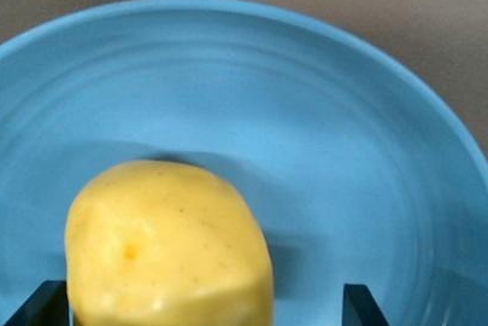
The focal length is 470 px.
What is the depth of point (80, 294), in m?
0.124
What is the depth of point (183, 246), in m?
0.122
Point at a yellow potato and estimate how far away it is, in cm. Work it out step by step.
Position in the image: (169, 266)
Opposite edges: (68, 286), (271, 286)
Apparent size = 271 - 68 = 203 px
True size ≈ 5.6 cm
Distance = focal length × true size / apparent size = 470 × 5.6 / 203 = 13.0 cm
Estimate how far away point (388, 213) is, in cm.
15.4
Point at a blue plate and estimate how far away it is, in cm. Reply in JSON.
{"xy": [366, 185], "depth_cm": 15.2}
